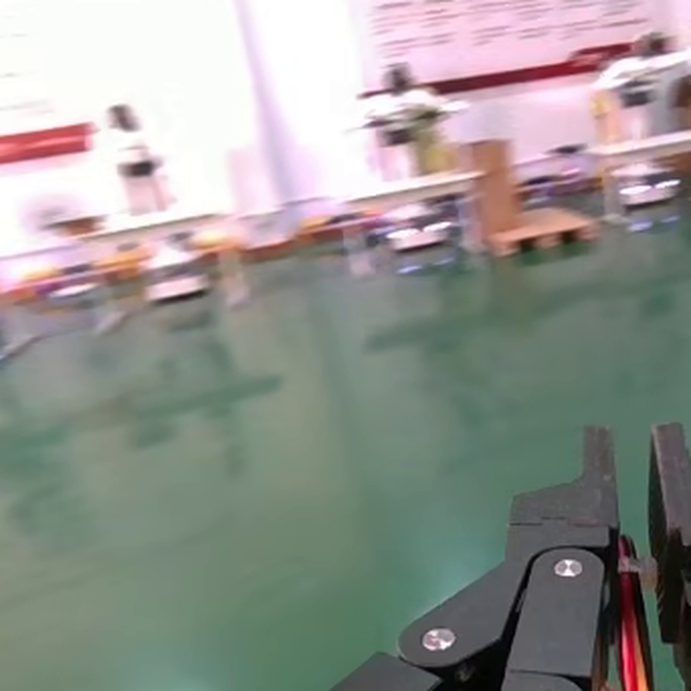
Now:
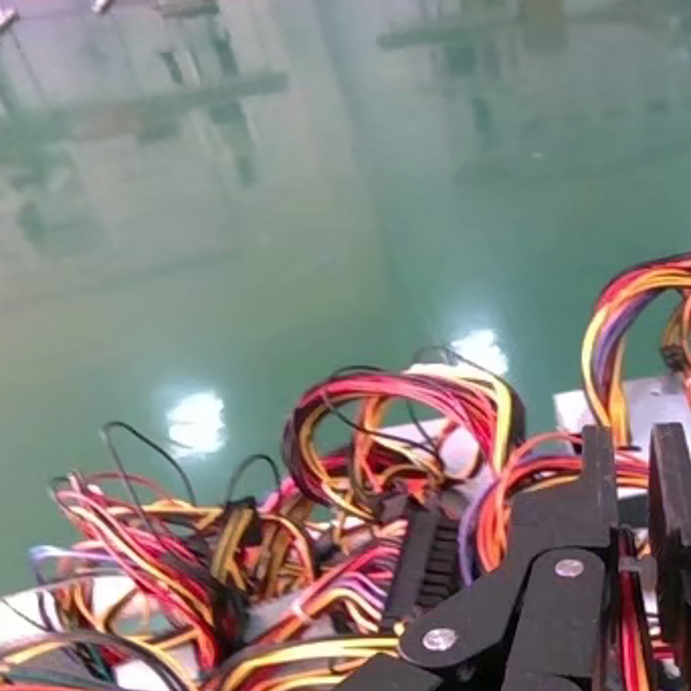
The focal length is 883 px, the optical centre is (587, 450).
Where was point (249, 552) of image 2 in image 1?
out of view
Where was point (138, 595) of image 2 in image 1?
out of view
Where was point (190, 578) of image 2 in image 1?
out of view
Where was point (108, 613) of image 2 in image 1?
out of view
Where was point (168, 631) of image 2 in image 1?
out of view
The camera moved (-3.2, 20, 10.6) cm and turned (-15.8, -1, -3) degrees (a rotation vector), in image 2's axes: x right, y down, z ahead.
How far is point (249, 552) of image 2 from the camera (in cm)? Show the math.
In image 1: out of view, so can't triangulate
Depth by eye ~ 38.9 cm
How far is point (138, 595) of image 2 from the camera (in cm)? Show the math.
In image 1: out of view, so can't triangulate
Depth by eye ~ 39.9 cm
